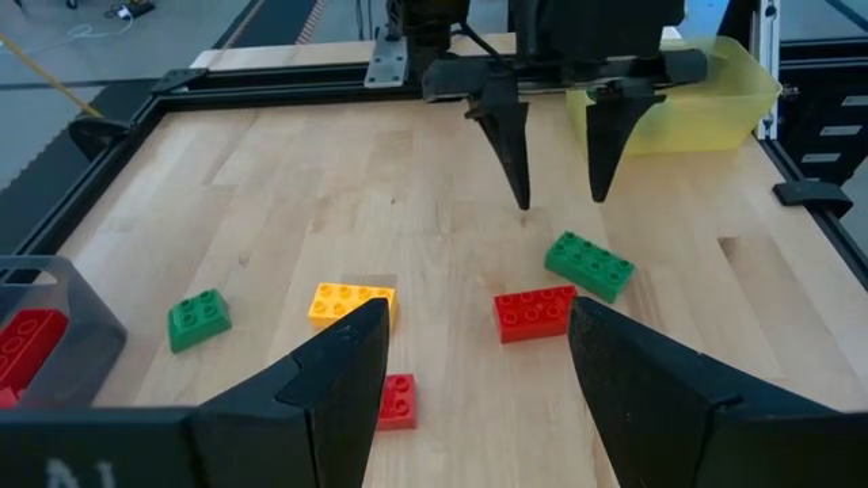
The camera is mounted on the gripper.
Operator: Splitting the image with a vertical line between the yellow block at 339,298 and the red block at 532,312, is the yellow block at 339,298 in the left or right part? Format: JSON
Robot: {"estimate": "left"}
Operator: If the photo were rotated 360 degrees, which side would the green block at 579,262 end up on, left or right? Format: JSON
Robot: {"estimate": "right"}
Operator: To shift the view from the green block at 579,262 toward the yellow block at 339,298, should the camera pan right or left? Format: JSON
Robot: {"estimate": "left"}
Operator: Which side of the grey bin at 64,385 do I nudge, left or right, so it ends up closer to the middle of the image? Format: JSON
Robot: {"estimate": "left"}
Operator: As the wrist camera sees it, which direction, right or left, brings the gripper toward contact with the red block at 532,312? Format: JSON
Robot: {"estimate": "right"}
